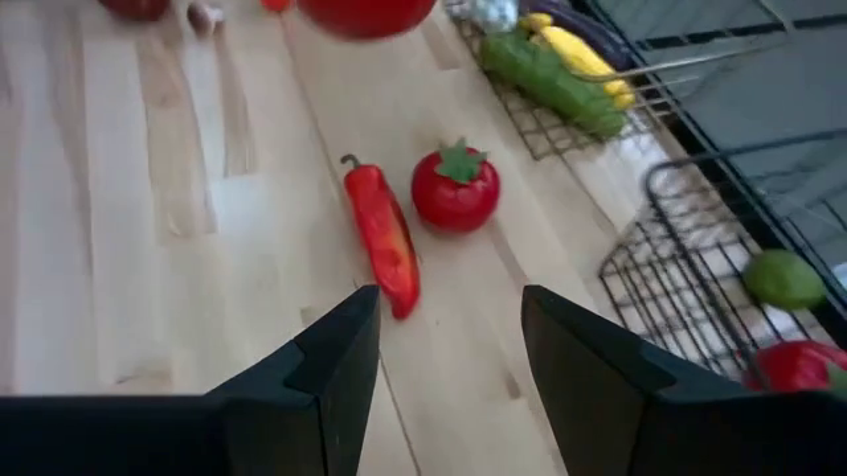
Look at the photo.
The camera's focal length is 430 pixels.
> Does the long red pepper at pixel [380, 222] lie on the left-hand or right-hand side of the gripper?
Left
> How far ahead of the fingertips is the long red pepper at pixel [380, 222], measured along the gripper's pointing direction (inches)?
About 8.0 in
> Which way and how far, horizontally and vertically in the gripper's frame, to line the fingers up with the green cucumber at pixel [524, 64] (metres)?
0.089 m to the right / 0.064 m up
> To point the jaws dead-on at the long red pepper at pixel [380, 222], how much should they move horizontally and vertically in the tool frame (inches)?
1.6 in to the left / 1.9 in down
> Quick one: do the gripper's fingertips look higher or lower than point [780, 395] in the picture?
Higher
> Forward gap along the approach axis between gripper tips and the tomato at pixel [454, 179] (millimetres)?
About 206 mm
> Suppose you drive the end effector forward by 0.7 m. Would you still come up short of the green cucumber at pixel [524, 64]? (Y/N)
N
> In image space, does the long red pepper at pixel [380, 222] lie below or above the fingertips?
Above
